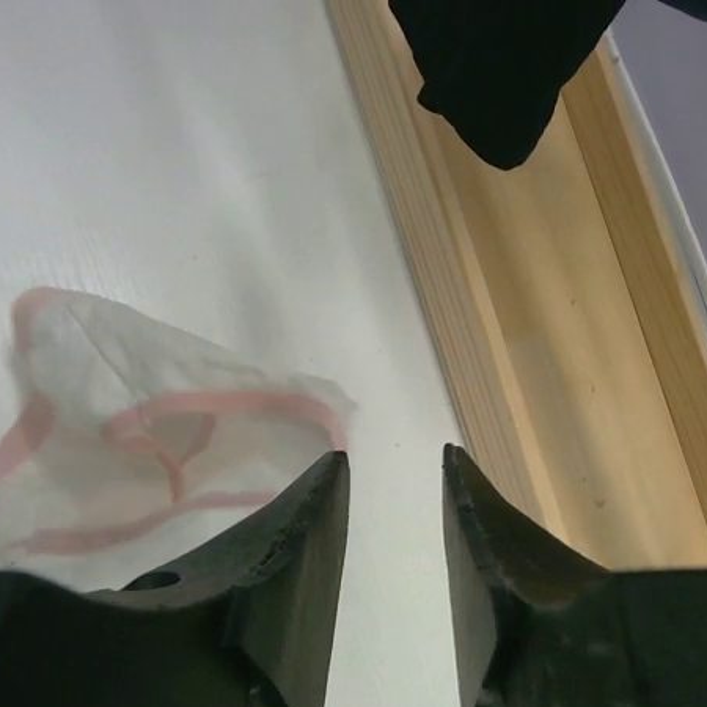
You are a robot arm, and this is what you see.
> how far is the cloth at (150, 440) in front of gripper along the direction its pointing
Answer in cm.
10.0
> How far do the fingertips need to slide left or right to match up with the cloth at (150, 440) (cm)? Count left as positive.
13.1
